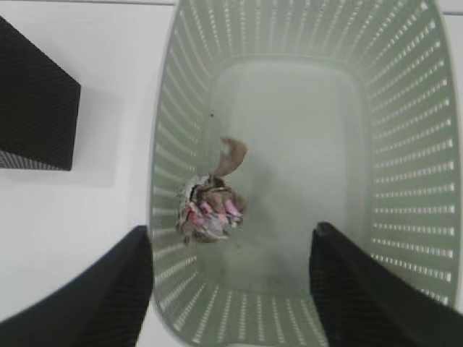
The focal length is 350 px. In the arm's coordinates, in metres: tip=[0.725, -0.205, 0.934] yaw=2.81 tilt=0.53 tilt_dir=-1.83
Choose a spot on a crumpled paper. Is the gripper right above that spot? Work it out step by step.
Crumpled paper: at (210, 210)
Where the gripper would land: (233, 214)
Offset right in the image ≈ -0.015 m
Offset up in the image ≈ 0.003 m
Image right, in the arm's axes = (cos(yaw), sin(yaw)) = (cos(2.81), sin(2.81)) = (-0.946, 0.326)
Image up, in the arm's axes = (-sin(yaw), cos(yaw)) = (-0.326, -0.946)
Move = offset right × image right + offset up × image up = -0.015 × (-0.946, 0.326) + 0.003 × (-0.326, -0.946) = (0.013, -0.008) m
Target = tip + move = (0.725, -0.205) + (0.013, -0.008) = (0.738, -0.213) m
Length of the move = √(0.013² + (-0.008)²) = 0.015 m
Lined up (within 0.02 m)? 0.015 < 0.02, so yes
